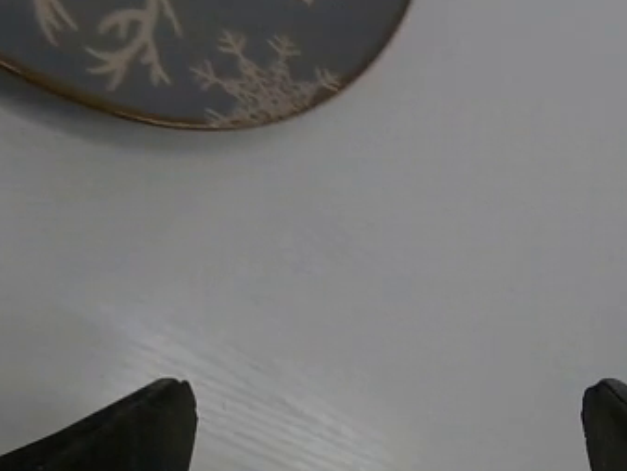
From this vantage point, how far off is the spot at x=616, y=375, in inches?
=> Maybe 14.4 in.
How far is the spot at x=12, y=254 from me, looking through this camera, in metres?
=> 0.216 m or so.
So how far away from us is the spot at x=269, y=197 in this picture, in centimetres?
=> 26.3 cm from the camera.
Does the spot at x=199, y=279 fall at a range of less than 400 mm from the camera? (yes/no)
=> Yes
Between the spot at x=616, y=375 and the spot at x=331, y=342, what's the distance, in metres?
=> That's roughly 0.186 m.
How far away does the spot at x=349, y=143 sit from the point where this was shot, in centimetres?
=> It's 28.5 cm away.
